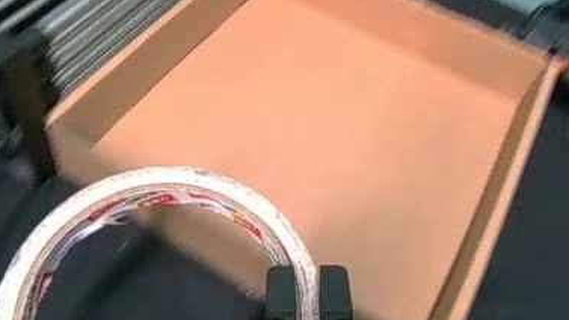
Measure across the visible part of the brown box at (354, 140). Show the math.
Physical size ~ 20.1 cm
Endpoints: (144, 35), (505, 215)
Apparent size = sqrt((505 - 144)**2 + (215 - 35)**2) = 403 px
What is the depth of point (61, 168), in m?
0.295
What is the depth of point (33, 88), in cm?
25.6
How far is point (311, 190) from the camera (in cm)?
30.9
